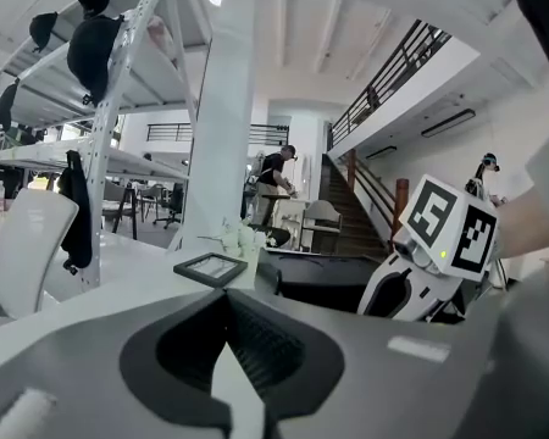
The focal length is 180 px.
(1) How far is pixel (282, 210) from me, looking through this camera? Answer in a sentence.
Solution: It's about 2.83 m away.
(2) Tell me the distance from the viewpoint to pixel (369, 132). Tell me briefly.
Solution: 3.75 m or so.
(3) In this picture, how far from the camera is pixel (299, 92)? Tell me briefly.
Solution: Roughly 5.38 m from the viewpoint.
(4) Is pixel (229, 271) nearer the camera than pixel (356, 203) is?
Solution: yes
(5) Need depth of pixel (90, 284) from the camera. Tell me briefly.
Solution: Roughly 0.29 m.
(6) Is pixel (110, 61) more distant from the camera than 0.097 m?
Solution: yes
